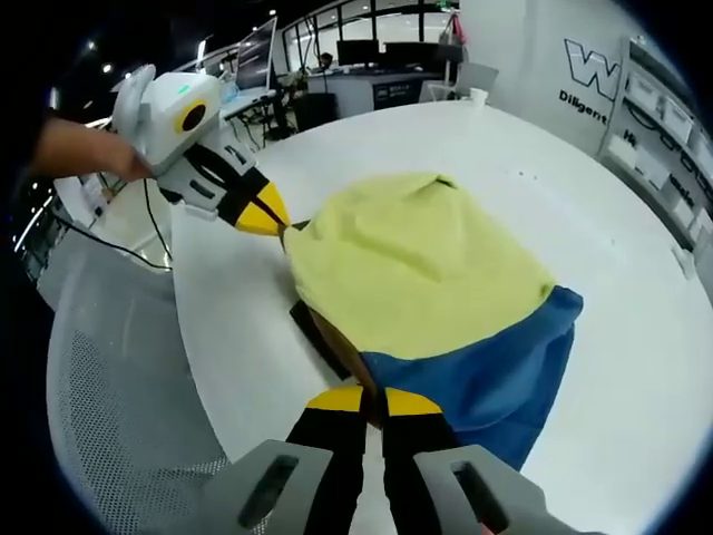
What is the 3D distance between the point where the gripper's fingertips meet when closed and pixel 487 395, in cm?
7.4

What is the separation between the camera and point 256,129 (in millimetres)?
2891

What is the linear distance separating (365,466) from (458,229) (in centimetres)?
23.2

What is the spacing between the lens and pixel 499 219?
0.919 feet

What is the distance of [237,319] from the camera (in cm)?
21.7

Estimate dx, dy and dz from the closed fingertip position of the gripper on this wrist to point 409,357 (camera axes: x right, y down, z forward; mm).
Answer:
(18, 5, 45)

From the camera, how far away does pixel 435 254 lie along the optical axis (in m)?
0.213

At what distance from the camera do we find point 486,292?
201 millimetres

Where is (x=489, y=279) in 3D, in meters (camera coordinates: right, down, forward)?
(0.116, 0.000, 0.209)

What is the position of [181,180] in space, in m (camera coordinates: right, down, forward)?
(-0.156, -0.082, 0.134)

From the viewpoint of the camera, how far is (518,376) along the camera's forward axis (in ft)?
0.451

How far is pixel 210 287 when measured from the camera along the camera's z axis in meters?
0.243

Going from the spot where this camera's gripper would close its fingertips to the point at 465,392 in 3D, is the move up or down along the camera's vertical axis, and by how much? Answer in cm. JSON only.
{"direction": "down", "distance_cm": 2.5}

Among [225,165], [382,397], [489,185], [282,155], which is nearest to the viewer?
[382,397]

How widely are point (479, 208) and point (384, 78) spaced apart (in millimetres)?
2105

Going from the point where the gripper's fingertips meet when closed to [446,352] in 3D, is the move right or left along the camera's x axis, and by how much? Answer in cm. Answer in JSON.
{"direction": "right", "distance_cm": 4.8}

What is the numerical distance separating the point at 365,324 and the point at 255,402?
0.122 m

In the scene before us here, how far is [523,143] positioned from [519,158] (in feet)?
0.490

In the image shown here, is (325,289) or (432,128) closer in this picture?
(325,289)

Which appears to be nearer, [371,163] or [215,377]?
[215,377]

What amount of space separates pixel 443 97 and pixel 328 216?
2.351 m

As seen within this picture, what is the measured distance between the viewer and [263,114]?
3.078 m

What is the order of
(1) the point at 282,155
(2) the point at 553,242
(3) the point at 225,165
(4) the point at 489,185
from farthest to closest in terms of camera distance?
(1) the point at 282,155, (4) the point at 489,185, (2) the point at 553,242, (3) the point at 225,165

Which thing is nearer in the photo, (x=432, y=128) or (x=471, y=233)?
(x=471, y=233)

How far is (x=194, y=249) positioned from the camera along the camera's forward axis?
287 millimetres

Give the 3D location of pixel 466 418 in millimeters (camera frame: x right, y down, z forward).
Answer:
(64, 94, 129)

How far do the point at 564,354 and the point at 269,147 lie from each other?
672 mm
